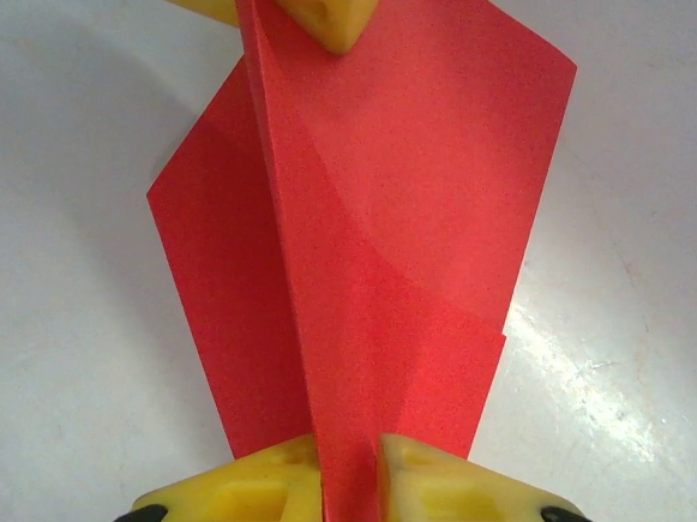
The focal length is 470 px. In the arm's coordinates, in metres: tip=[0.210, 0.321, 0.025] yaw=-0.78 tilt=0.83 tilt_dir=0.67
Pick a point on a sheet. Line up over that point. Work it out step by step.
Sheet: at (400, 240)
Spot straight below the gripper: (355, 456)
Offset right in the picture ≈ 0.012 m
Offset up in the picture ≈ 0.053 m
Picture right, in the arm's axes = (cos(yaw), sin(yaw)) = (cos(-0.78), sin(-0.78)) = (0.711, -0.703)
Picture up, in the arm's axes = (-sin(yaw), cos(yaw)) = (0.703, 0.711)
Move = offset right · picture right + offset up · picture up = 0.012 · (0.711, -0.703) + 0.053 · (0.703, 0.711) = (0.046, 0.029) m
Target = tip + move = (0.210, 0.321) + (0.046, 0.029) = (0.256, 0.350) m
Distance to move = √(0.046² + 0.029²) = 0.054 m
Lined up already (within 0.02 m)? 0.054 ≥ 0.02, so no
